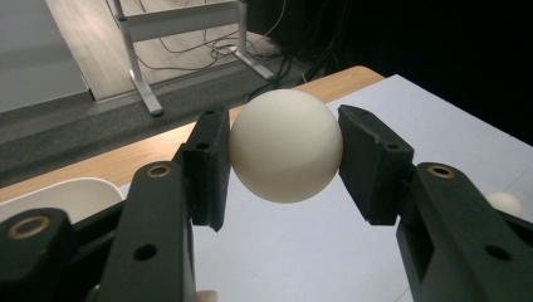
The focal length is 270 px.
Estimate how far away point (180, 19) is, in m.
1.718
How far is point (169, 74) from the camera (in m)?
1.892
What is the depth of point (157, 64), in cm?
197.4
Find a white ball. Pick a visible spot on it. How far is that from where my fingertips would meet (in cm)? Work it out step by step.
Where the fingertips would meet: at (278, 139), depth ~ 10.8 cm
White ball: at (285, 136), depth ~ 9.9 cm
Forward = object depth - fingertip depth = 9.9 - 10.8 = -0.9 cm
Right of the fingertips ~ 0.2 cm
Down from the fingertips ~ -0.1 cm
Straight-line distance = sqrt(forward**2 + right**2 + down**2) = sqrt((-0.9)**2 + 0.2**2 + (-0.1)**2) = 0.9 cm
